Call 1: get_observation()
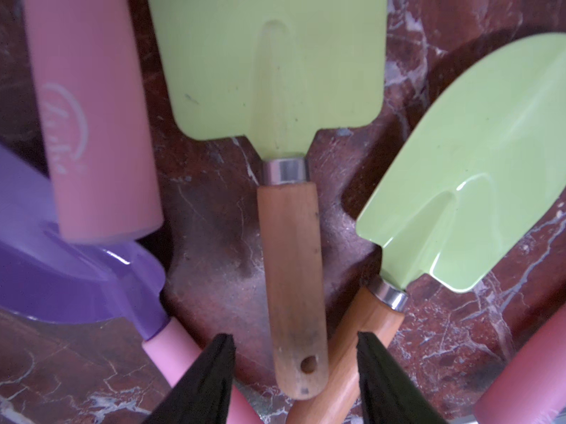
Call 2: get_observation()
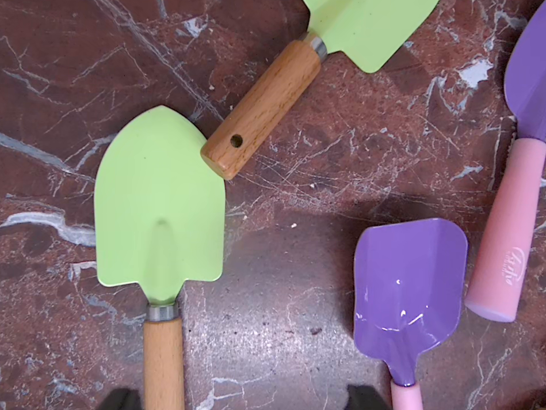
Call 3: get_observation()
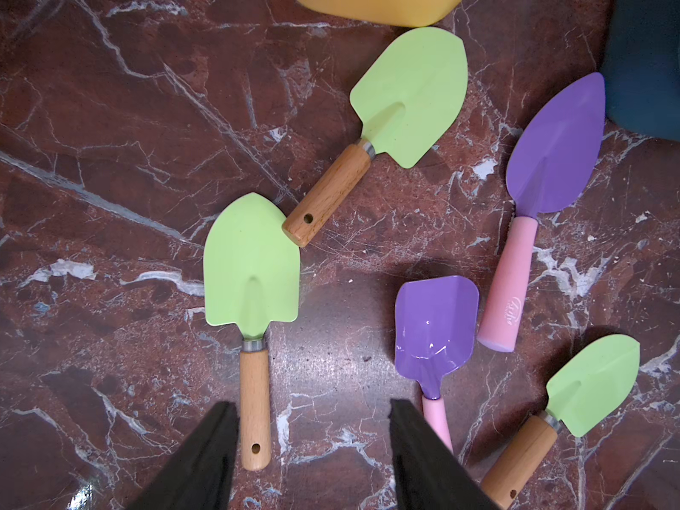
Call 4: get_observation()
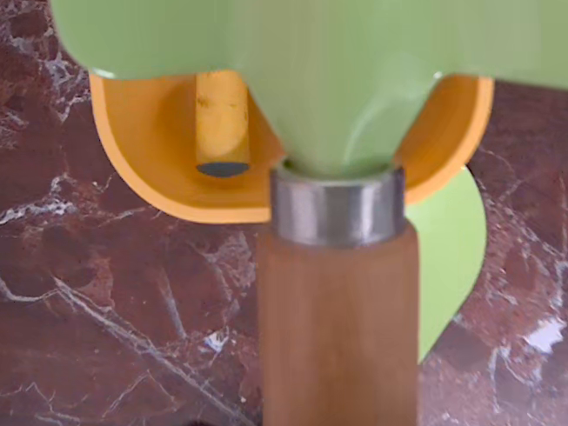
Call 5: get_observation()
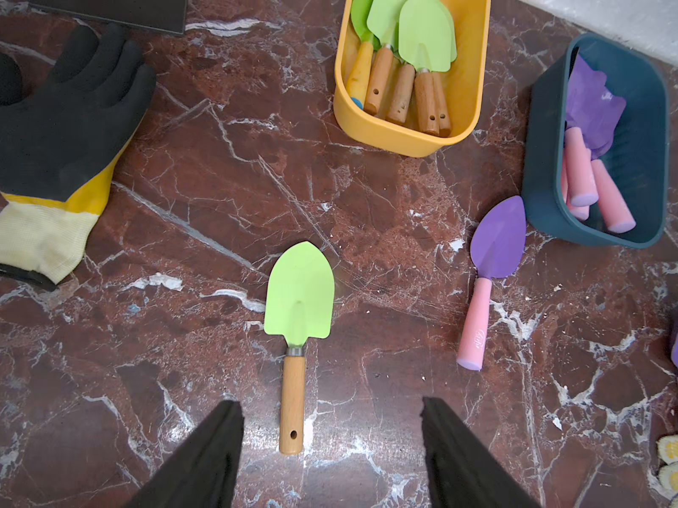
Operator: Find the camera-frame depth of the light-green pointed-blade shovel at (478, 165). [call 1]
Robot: approximately 9.4 cm
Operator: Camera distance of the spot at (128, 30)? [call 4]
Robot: approximately 7.3 cm
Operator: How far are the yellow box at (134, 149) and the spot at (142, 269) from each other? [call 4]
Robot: approximately 8.7 cm
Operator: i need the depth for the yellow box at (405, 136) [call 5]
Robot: approximately 29.9 cm
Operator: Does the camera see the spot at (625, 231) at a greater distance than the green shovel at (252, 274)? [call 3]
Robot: yep
